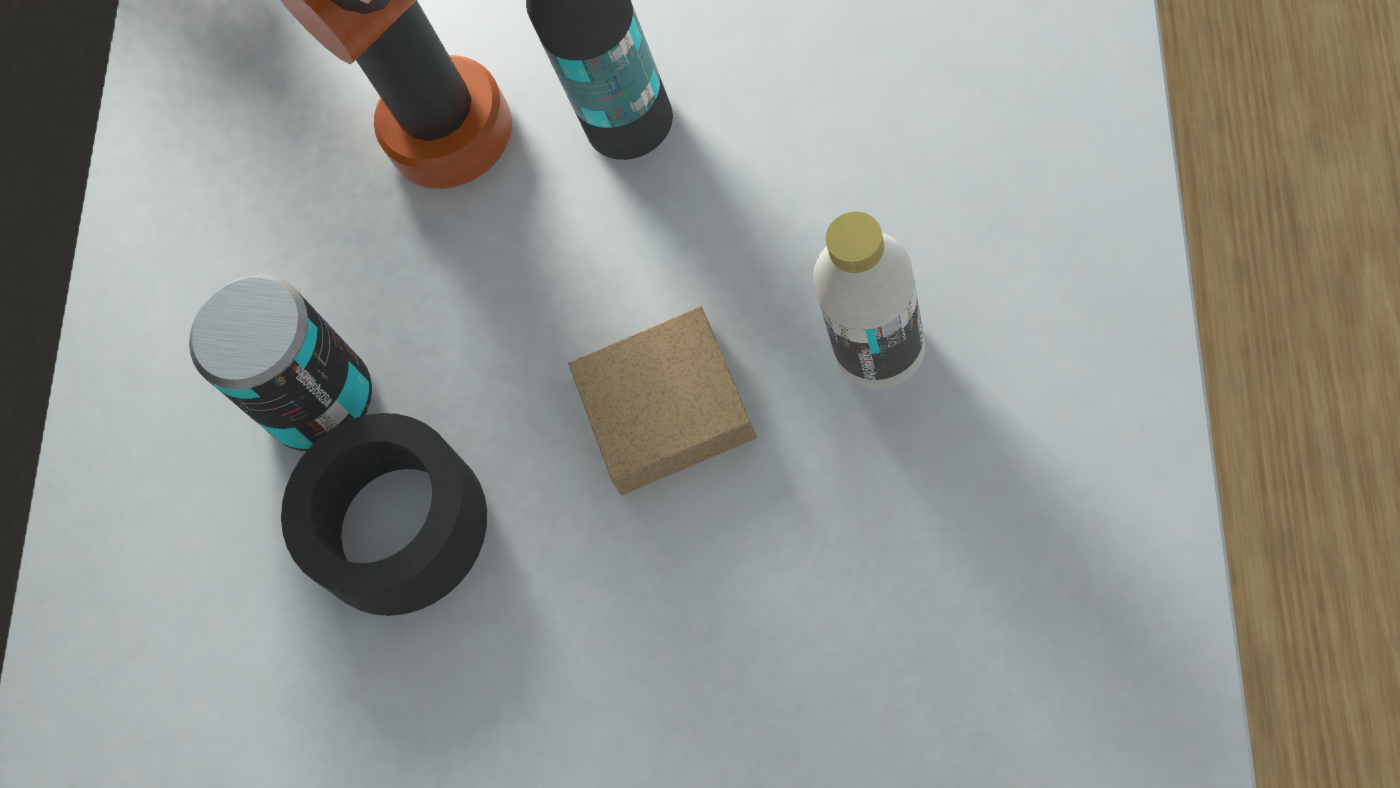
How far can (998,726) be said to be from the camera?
2.959 feet

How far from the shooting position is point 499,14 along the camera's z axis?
116.0 cm

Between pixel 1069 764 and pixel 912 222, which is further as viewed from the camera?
pixel 912 222

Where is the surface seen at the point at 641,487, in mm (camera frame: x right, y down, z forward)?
(-35, 56, 998)

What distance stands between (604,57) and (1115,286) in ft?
1.10

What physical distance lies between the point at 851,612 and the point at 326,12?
1.484 ft

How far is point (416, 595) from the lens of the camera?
0.97m

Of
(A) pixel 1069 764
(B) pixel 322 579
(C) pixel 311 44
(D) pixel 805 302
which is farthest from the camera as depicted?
(C) pixel 311 44

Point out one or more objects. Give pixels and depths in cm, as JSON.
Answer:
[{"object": "can", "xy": [278, 360], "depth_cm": 95.4}, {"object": "bottle", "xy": [869, 303], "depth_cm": 89.7}]

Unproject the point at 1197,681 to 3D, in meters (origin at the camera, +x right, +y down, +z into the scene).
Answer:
(0.268, 0.155, 0.891)

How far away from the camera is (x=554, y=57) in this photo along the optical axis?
1.00 meters

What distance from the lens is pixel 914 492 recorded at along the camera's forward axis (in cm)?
96.3

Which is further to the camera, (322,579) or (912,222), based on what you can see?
(912,222)

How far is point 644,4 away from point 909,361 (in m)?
0.34

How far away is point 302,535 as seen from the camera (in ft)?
3.20

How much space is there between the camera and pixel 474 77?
109.9cm

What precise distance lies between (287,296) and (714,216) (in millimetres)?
274

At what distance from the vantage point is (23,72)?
4.575 feet
